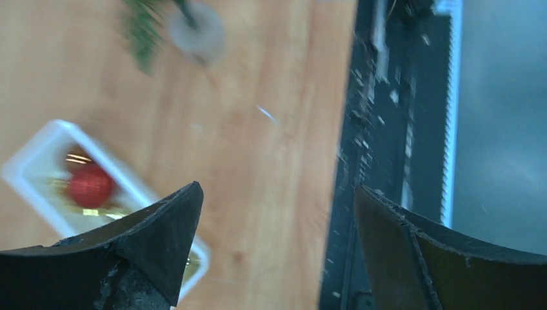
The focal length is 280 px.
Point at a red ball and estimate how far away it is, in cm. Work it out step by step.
Pixel: (91, 185)
Edge pixels: (75, 172), (105, 202)
Span in the image = sqrt((105 - 75)^2 + (202 - 172)^2) = 42 px
True span ≈ 5.1 cm
Distance = focal length * true span / span in the image = 280 * 5.1 / 42 = 34.0 cm
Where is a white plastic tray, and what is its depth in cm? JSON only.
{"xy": [35, 165], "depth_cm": 36.5}
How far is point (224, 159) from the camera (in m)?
0.408
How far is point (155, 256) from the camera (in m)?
0.097
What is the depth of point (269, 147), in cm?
41.0
